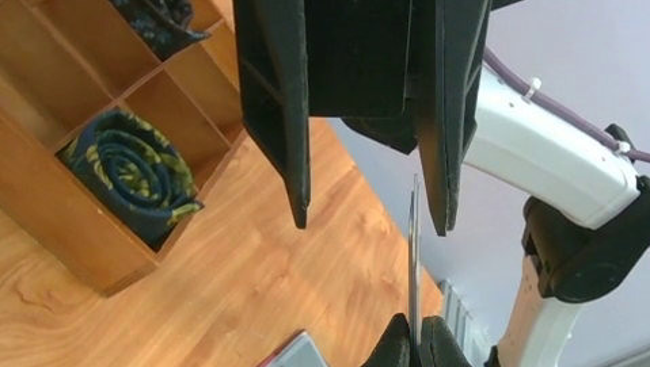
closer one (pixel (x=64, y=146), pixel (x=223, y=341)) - Pixel (x=64, y=146)
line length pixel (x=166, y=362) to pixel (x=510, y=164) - 268 millimetres
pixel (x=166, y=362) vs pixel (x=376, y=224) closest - Pixel (x=166, y=362)
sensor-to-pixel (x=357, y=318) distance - 661 millimetres
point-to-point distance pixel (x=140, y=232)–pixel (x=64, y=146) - 64 millimetres
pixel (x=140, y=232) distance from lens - 378 millimetres
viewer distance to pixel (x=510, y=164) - 378 millimetres
